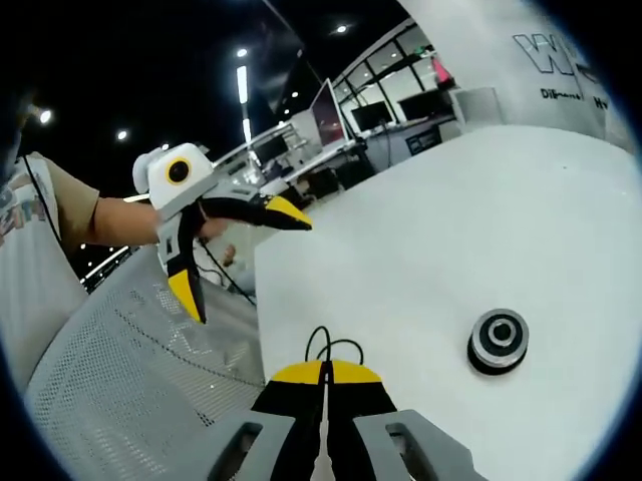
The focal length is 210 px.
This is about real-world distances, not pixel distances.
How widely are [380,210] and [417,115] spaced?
2.99 m

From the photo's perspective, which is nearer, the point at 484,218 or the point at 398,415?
the point at 398,415

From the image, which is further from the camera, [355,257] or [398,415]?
[355,257]

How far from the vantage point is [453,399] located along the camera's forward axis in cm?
9.0

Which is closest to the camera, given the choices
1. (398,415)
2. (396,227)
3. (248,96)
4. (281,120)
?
(398,415)

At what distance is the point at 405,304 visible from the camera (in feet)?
0.58

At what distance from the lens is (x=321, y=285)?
26.0 centimetres

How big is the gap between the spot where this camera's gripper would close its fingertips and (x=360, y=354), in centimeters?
4.2

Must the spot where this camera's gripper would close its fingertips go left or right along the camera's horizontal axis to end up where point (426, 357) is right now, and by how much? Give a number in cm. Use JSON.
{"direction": "right", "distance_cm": 6.9}

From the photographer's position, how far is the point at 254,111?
329.8 centimetres

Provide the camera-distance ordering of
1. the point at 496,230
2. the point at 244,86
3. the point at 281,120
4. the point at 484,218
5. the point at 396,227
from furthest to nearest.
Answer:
1. the point at 281,120
2. the point at 244,86
3. the point at 396,227
4. the point at 484,218
5. the point at 496,230

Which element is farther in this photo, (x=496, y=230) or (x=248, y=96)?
(x=248, y=96)

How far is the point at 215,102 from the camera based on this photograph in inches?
94.83

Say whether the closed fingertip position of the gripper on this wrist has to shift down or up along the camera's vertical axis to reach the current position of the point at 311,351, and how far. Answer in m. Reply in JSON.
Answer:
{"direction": "down", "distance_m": 0.026}

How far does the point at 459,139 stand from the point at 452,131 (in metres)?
1.36

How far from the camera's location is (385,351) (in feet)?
0.48

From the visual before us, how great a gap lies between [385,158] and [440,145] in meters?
1.48

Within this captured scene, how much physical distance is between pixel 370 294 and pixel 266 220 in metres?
0.12

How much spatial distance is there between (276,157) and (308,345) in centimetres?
346.6

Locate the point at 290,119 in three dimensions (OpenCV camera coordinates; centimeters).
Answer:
(-74.1, -300.2, 399.3)

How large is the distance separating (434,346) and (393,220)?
0.711 ft

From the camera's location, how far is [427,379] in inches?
4.40

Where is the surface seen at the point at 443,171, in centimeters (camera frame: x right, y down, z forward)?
(26.0, -18.0, 38.3)

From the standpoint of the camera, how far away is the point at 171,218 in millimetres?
182

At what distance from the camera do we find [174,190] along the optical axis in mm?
167

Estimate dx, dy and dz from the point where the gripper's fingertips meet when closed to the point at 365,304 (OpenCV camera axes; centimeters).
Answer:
(3.6, -1.4, 7.4)

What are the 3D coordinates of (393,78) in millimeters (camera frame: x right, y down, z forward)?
(1136, -2868, 2427)
